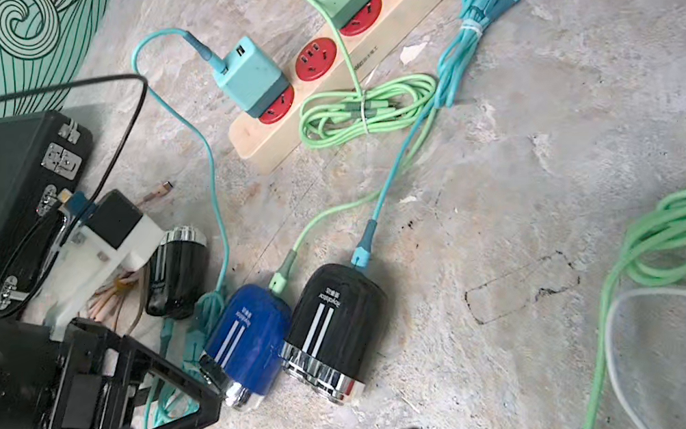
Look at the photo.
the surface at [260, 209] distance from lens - 15 inches
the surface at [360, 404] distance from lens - 11 inches
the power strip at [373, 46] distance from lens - 14 inches
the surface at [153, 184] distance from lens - 18 inches
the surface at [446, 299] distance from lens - 11 inches
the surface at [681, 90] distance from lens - 11 inches
